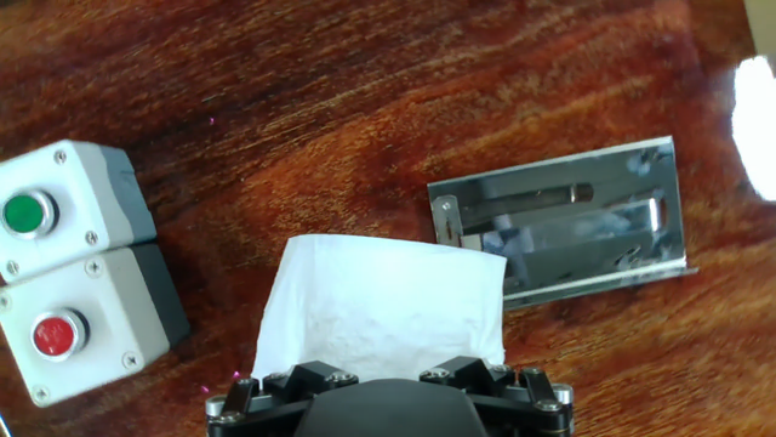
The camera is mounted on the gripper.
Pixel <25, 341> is 9 centimetres above the table.
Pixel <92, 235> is 7 centimetres above the table.
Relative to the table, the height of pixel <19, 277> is 8 centimetres.
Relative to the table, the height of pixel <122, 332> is 8 centimetres.
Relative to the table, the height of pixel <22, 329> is 9 centimetres.
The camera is 41 centimetres above the table.
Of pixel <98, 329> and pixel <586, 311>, pixel <586, 311> is lower.
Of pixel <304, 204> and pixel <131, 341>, pixel <131, 341> is higher.
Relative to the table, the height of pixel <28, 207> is 8 centimetres.
